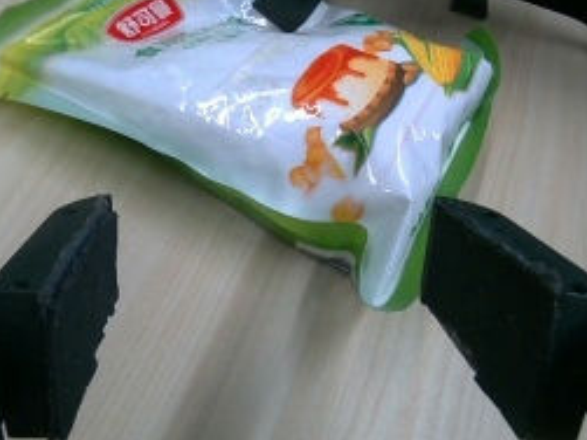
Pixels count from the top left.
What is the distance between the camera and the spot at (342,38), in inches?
7.4 in
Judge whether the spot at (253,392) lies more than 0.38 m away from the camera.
nope
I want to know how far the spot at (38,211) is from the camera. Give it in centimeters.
17.3 cm
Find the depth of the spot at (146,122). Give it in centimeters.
17.5 cm
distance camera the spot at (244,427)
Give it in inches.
6.0 in
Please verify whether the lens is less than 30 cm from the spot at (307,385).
yep
